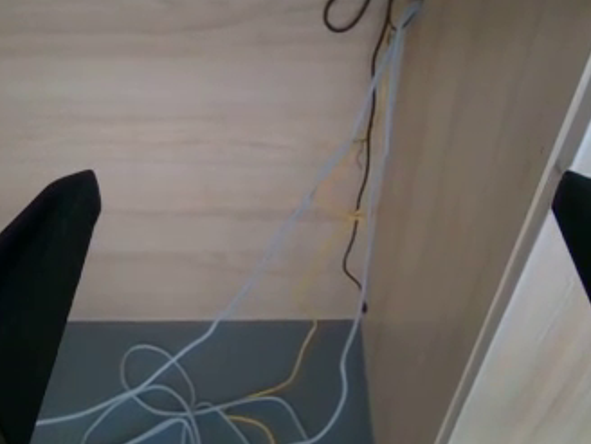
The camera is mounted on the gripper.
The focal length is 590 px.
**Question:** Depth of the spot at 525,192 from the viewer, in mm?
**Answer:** The depth of the spot at 525,192 is 456 mm.

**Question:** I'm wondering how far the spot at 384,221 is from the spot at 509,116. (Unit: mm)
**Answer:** A straight line from the spot at 509,116 to the spot at 384,221 would be 497 mm long.

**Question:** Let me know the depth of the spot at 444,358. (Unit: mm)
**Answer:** Along the camera's viewing axis, the spot at 444,358 is 664 mm out.

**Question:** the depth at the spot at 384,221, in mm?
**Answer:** Seen from the camera, the spot at 384,221 lies at a depth of 974 mm.

